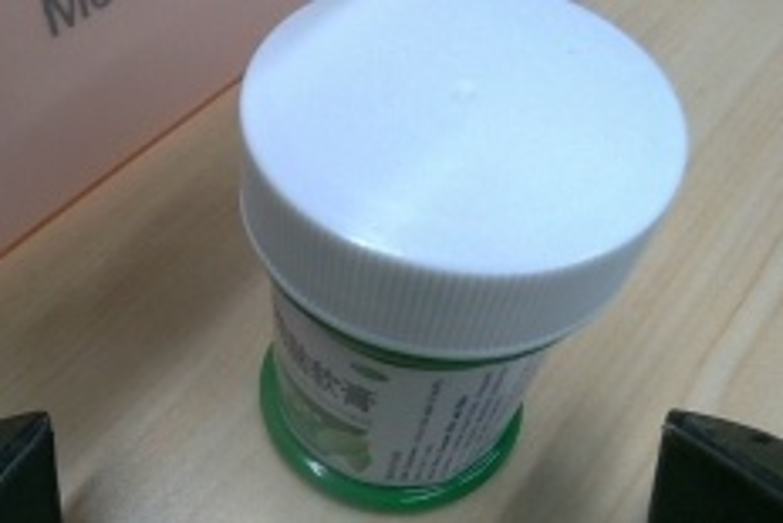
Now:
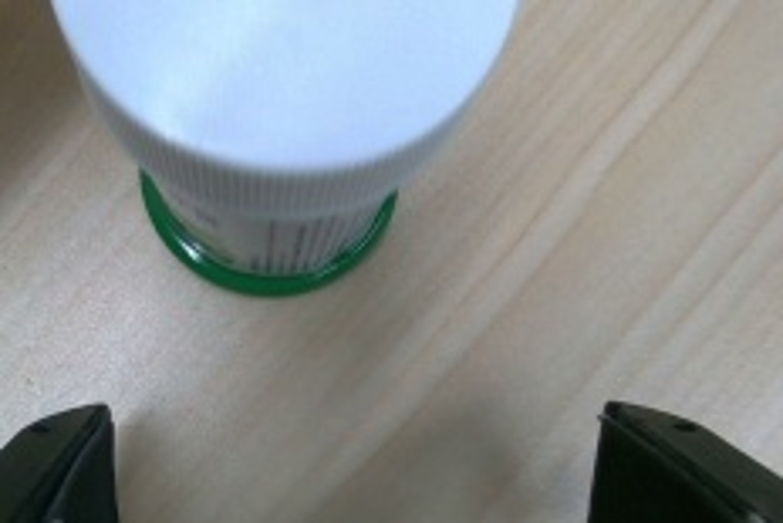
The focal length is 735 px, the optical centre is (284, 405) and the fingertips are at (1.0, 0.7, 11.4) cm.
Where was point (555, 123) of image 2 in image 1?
[663, 342]
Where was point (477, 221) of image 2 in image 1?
[608, 433]
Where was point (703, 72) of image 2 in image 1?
out of view
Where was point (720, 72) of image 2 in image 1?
out of view
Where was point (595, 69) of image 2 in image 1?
[690, 296]
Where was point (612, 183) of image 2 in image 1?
[739, 394]
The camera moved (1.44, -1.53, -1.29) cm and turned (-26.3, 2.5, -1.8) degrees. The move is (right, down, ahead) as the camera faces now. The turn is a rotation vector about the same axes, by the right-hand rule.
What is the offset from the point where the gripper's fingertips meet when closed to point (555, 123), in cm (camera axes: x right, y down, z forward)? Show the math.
Same point in image 1: (663, 342)
Lens distortion: small
With the camera's turn undone = (663, 342) rotated by (26.3, -2.5, 1.8) degrees = (686, -19)
Parallax in y = -19 − 123 = -142 px
Pixels from centre = -19 − 405 = -424 px
Depth = (focal length × move down − pixels from centre × move ahead) / parallax = (735 × (-1.53) − (-424) × (-1.29)) / (-142) = (-1124.55 − 546.96) / (-142) = -1671.51 / (-142) = 11.8 cm
Right of the camera = (x − centre x) × depth / focal length = (555 − 284) × 11.8 / 735 = 4.4 cm
Down from the camera = (y − centre y) × depth / focal length = (123 − 405) × 11.8 / 735 = -4.5 cm
From the fingertips = (right, down, depth) − fingertips = (4.4, -4.5, 11.8) − (1.0, 0.7, 11.4) = (3.4, -5.2, 0.4) cm
Would the fingertips close on that exact spot? no
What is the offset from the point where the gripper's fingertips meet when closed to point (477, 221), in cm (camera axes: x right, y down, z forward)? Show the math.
Same point in image 1: (608, 433)
Lens distortion: small
With the camera's turn undone = (608, 433) rotated by (26.3, -2.5, 1.8) degrees = (602, 90)
Parallax in y = 90 − 221 = -131 px
Pixels from centre = 90 − 405 = -315 px
Depth = (focal length × move down − pixels from centre × move ahead) / parallax = (735 × (-1.53) − (-315) × (-1.29)) / (-131) = (-1124.55 − 406.35) / (-131) = -1530.9 / (-131) = 11.7 cm
Right of the camera = (x − centre x) × depth / focal length = (477 − 284) × 11.7 / 735 = 3.1 cm
Down from the camera = (y − centre y) × depth / focal length = (221 − 405) × 11.7 / 735 = -2.9 cm
From the fingertips = (right, down, depth) − fingertips = (3.1, -2.9, 11.7) − (1.0, 0.7, 11.4) = (2.1, -3.6, 0.3) cm
Would the fingertips close on that exact spot? no
